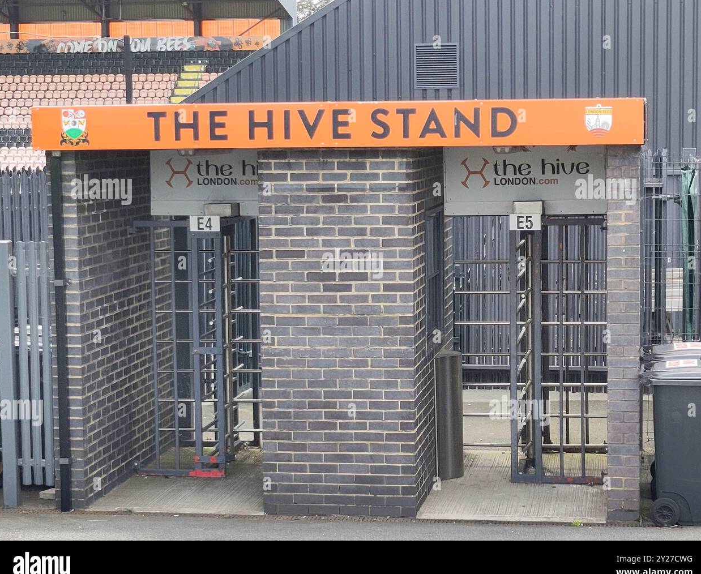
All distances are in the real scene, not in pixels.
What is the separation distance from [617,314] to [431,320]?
1943 millimetres

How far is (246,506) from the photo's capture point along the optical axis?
9.13 m

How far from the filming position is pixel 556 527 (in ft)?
27.7

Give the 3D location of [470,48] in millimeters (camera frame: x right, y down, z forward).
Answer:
(1804, -3595, 16647)

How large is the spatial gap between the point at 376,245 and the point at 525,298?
2.00 meters

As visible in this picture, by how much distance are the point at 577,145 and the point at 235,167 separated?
2.95m

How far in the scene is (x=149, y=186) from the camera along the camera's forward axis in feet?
34.3

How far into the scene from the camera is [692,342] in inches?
358

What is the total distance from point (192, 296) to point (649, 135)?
882 centimetres

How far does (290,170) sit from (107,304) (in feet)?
7.17

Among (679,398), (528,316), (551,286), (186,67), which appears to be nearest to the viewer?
(679,398)

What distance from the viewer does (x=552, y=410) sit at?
12460mm

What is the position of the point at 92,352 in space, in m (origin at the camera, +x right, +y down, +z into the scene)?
(-2.15, 0.55, 9.21)

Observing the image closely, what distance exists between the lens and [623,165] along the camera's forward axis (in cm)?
814

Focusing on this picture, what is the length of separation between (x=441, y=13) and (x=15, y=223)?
8.01 meters

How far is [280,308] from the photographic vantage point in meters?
8.70

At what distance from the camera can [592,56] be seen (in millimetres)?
16034

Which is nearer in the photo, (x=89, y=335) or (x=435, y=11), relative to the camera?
(x=89, y=335)

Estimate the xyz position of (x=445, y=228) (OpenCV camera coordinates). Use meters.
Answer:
(0.92, -0.56, 10.75)

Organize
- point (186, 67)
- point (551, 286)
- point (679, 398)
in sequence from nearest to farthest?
point (679, 398) → point (551, 286) → point (186, 67)

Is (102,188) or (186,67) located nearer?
(102,188)

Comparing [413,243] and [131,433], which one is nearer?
[413,243]

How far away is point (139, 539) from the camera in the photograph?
819 cm
